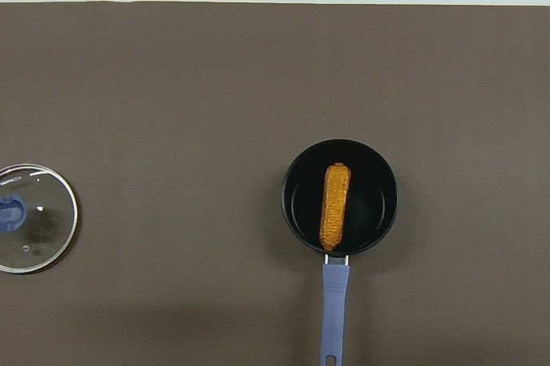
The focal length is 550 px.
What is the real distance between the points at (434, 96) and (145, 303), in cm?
57.8
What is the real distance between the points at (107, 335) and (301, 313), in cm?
30.2
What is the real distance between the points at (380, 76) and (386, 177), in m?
0.182
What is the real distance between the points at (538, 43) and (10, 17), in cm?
89.8
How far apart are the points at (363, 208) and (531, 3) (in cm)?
45.9
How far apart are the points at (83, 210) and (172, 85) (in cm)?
24.9
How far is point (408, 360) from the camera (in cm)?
85.0
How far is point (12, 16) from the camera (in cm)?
92.8
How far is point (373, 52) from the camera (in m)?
0.924
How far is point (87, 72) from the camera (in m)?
0.905
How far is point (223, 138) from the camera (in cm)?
89.5
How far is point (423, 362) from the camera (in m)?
0.853
